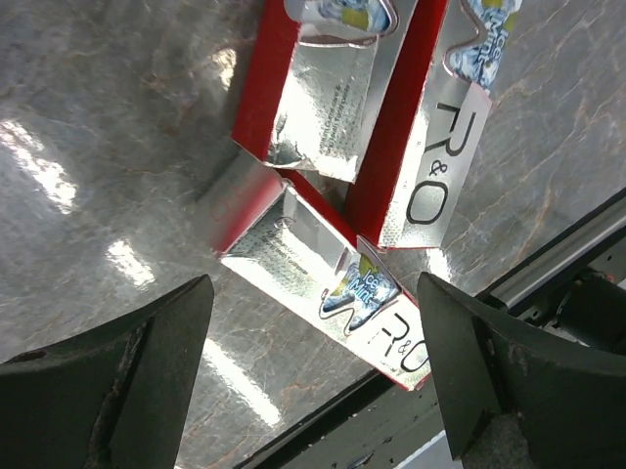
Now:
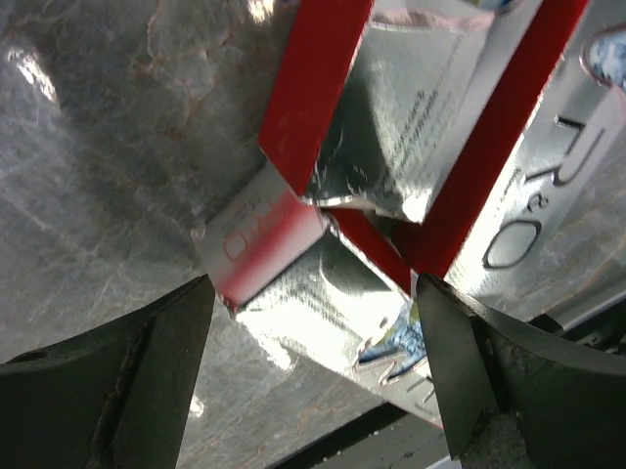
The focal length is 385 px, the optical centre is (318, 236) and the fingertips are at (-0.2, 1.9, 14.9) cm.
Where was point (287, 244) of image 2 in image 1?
[257, 203]
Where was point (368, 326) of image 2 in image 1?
[325, 275]
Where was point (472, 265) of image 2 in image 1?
[400, 220]
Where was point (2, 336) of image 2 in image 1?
[31, 304]
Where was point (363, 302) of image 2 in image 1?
[319, 251]
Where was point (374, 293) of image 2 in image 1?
[326, 243]
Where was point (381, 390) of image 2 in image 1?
[346, 340]
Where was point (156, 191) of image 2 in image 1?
[157, 177]
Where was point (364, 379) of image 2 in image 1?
[329, 327]
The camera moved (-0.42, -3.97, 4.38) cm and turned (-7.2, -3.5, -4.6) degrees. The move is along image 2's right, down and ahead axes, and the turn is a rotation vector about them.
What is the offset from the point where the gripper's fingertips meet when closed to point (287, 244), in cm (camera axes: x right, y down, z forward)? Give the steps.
Same point in image 1: (257, 203)
Lens distortion: small
Without the rotation = (257, 203) rotated by (7.2, 3.5, 4.6) degrees = (285, 150)
Parallax in y = 150 - 244 = -94 px
Pixels from centre = 150 - 236 = -86 px
Depth = (focal length * move down - pixels from centre * move ahead) / parallax = (385 * (-3.97) - (-86) * 4.38) / (-94) = (-1528.45 - (-376.68)) / (-94) = -1151.77 / (-94) = 12.3 cm
Right of the camera = (x - centre x) * depth / focal length = (287 - 318) * 12.3 / 385 = -1.0 cm
Down from the camera = (y - centre y) * depth / focal length = (244 - 236) * 12.3 / 385 = 0.3 cm
From the fingertips = (right, down, depth) - fingertips = (-1.0, 0.3, 12.3) - (-0.2, 1.9, 14.9) = (-0.8, -1.6, -2.6) cm
Between the fingers? no
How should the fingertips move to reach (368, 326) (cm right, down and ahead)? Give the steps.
Same point in image 1: (325, 275)
Lens distortion: small
Without the rotation = (325, 275) rotated by (7.2, 3.5, 4.6) degrees = (347, 228)
Parallax in y = 228 - 326 = -98 px
Pixels from centre = 228 - 236 = -8 px
Depth = (focal length * move down - pixels from centre * move ahead) / parallax = (385 * (-3.97) - (-8) * 4.38) / (-98) = (-1528.45 - (-35.04)) / (-98) = -1493.41 / (-98) = 15.2 cm
Right of the camera = (x - centre x) * depth / focal length = (368 - 318) * 15.2 / 385 = 2.0 cm
Down from the camera = (y - centre y) * depth / focal length = (326 - 236) * 15.2 / 385 = 3.6 cm
From the fingertips = (right, down, depth) - fingertips = (2.0, 3.6, 15.2) - (-0.2, 1.9, 14.9) = (2.2, 1.7, 0.3) cm
Between the fingers? maybe
